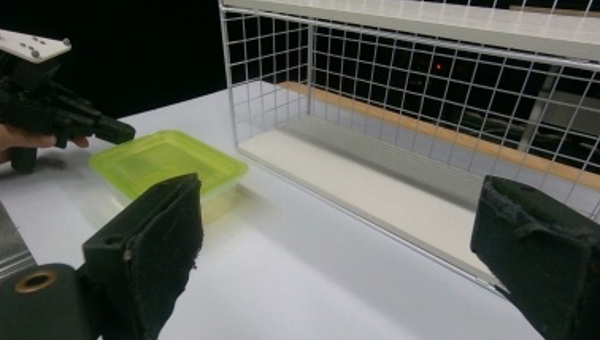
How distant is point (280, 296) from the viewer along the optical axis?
0.282 meters

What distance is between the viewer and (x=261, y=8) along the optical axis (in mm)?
359

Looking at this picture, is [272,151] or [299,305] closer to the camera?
[299,305]

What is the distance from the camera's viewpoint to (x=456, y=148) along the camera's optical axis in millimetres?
510

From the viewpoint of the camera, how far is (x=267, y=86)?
0.742 metres

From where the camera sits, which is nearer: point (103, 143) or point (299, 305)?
point (299, 305)

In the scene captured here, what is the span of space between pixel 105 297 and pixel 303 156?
396 mm

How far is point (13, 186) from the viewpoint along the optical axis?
1.356 feet

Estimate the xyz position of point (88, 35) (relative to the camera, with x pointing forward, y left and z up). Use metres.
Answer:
(0.748, 0.457, 0.289)

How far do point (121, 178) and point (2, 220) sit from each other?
1488 millimetres

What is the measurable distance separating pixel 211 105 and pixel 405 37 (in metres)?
0.448

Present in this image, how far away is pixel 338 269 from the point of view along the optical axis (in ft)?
1.013

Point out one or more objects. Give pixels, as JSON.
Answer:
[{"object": "wire rack", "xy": [443, 107]}]

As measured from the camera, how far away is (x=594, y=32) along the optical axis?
0.772 feet

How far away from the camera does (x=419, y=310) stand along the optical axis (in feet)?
0.891

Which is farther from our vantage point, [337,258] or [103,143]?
[103,143]

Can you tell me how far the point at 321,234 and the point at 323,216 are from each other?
0.027 metres

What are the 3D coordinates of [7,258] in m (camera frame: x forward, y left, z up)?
(1.229, 1.050, -0.316)
